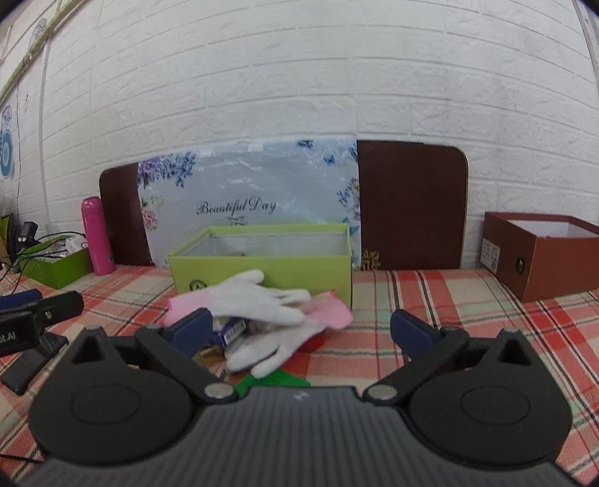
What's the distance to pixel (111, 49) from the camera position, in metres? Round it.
approx. 0.48 m
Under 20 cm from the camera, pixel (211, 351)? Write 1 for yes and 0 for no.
0
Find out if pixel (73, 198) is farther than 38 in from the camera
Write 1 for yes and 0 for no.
0
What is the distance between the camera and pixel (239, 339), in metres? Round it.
approx. 0.30 m
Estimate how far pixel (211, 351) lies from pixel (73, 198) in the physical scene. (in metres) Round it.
approx. 0.73 m
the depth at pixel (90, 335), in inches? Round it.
approx. 3 in
